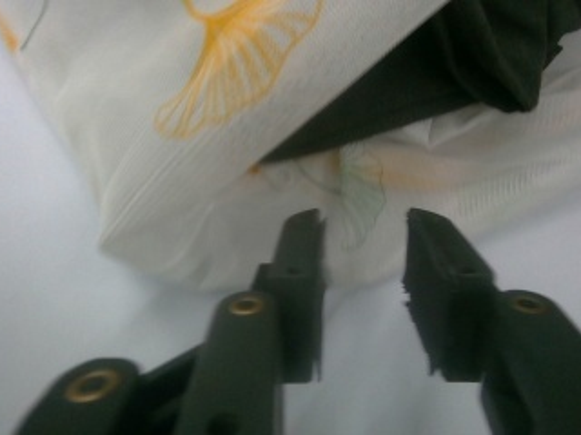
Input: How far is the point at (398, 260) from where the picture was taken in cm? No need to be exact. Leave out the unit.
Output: 13
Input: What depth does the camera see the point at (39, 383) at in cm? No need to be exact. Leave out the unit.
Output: 13
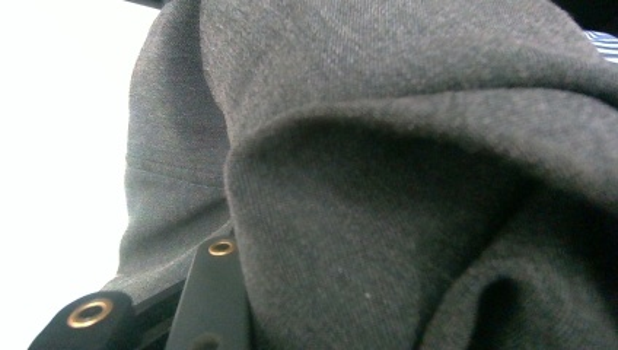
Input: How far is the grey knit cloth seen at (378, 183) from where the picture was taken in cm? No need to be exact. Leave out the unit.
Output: 6
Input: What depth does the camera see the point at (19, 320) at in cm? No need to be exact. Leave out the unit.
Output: 27
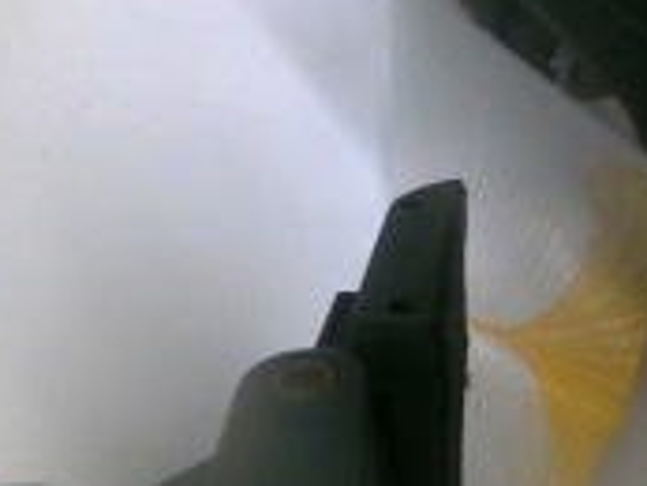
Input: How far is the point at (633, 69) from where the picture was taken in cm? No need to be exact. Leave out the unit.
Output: 10
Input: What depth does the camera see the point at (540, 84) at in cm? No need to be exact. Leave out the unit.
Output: 13
